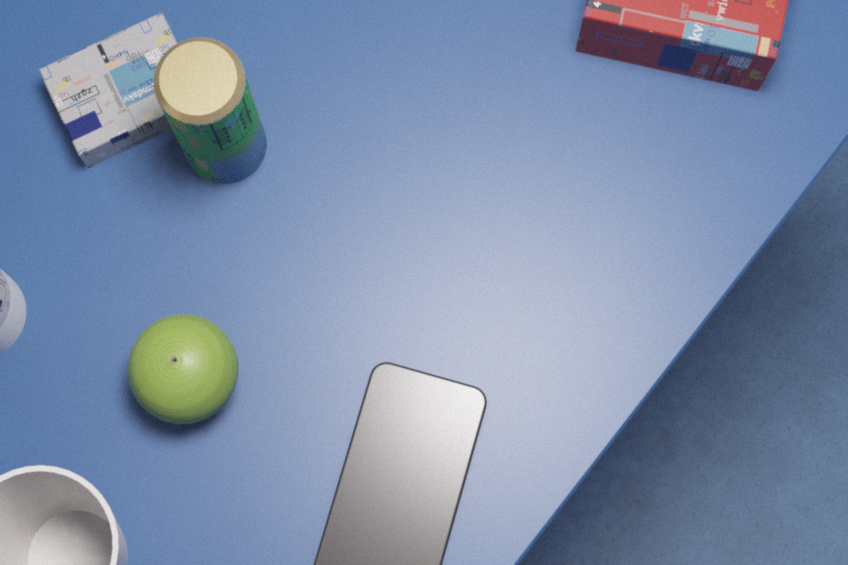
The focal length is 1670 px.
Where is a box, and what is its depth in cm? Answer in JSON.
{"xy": [111, 91], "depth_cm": 107.2}
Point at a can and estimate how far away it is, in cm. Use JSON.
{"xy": [211, 109], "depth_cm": 96.0}
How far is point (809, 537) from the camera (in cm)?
176.6
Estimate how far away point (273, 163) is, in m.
1.09
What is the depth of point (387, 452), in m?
1.04
